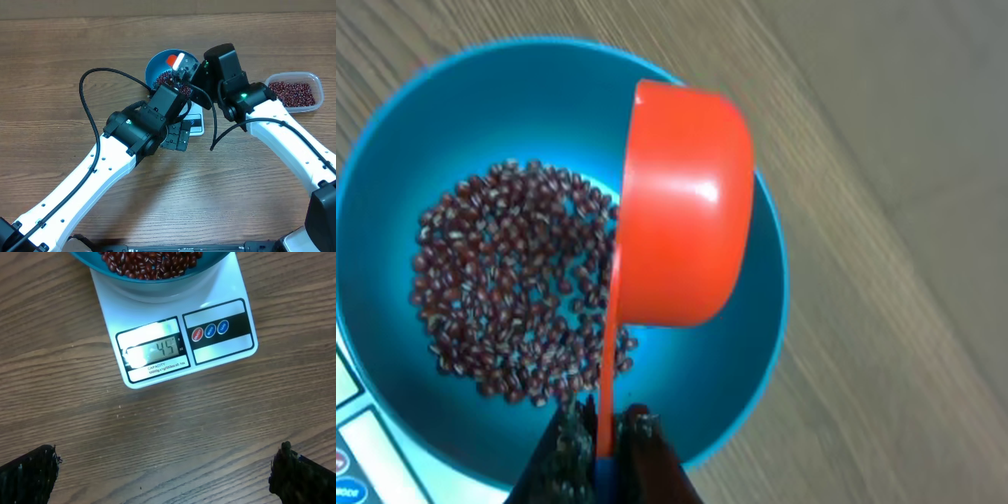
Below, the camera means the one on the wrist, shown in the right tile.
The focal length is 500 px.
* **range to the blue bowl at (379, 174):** 16.2 cm
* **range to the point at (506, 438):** 18.7 cm
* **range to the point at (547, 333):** 21.6 cm
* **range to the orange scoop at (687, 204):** 10.4 cm
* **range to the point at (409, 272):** 19.4 cm
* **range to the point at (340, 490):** 18.3 cm
